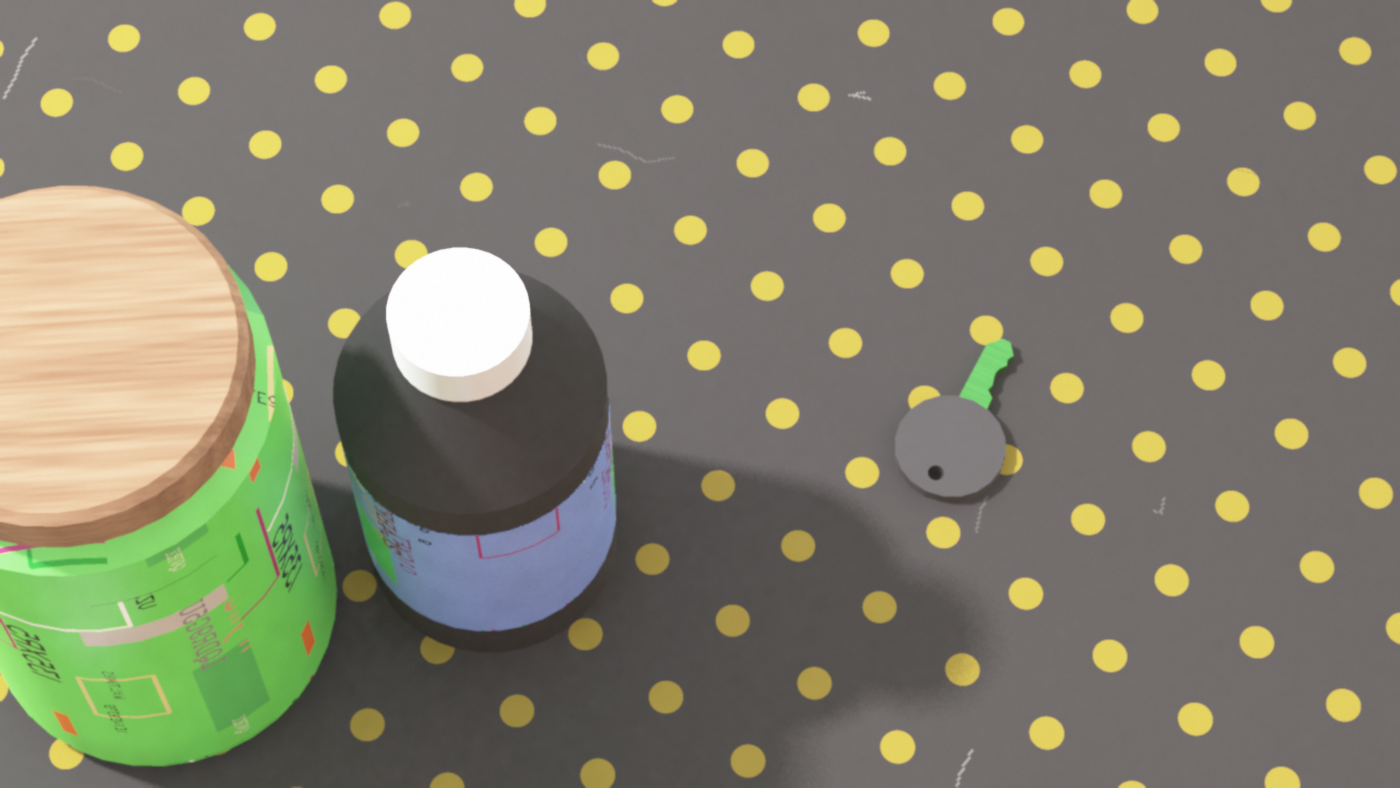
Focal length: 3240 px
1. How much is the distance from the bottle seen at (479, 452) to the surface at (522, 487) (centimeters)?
1.4 cm
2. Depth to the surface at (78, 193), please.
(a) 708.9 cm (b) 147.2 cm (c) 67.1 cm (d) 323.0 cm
c
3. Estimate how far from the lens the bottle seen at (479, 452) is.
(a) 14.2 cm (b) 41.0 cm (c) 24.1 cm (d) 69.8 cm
d
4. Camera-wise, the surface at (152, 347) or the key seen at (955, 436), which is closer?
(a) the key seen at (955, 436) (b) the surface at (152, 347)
b
